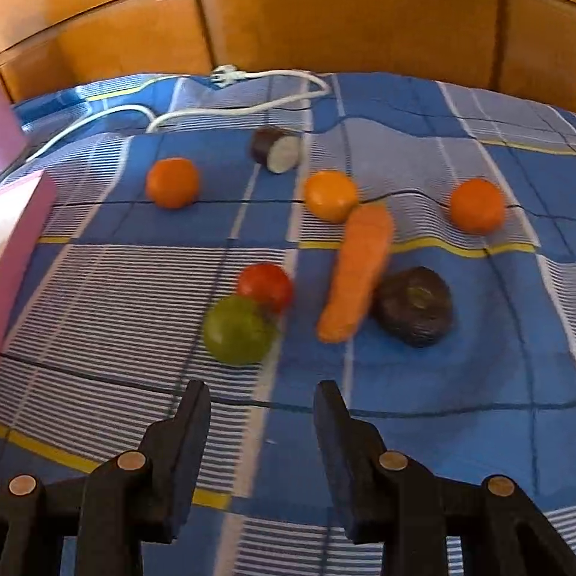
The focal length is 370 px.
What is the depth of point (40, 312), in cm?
21.8
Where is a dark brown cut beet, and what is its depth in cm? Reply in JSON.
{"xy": [411, 301], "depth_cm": 16.7}
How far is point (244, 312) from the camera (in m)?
0.17
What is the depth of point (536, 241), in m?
0.20
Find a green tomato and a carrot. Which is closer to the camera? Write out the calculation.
Green tomato: at (237, 334), depth ≈ 16.5 cm
Carrot: at (367, 236), depth ≈ 19.8 cm
Compare the depths: 16.5 < 19.8
Answer: green tomato
